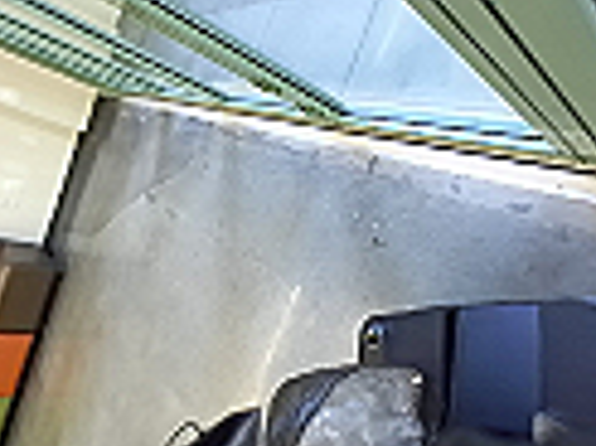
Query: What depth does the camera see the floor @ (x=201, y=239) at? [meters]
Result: Approximately 2.23 m.
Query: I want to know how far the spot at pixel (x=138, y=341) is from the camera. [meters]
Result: Approximately 2.47 m.
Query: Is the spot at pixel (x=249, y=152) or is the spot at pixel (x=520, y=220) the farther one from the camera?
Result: The spot at pixel (x=249, y=152).
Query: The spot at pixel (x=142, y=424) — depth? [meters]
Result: Approximately 2.19 m.
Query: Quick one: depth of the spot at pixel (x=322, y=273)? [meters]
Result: Approximately 1.52 m.
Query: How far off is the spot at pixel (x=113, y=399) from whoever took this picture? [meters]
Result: Approximately 2.49 m.
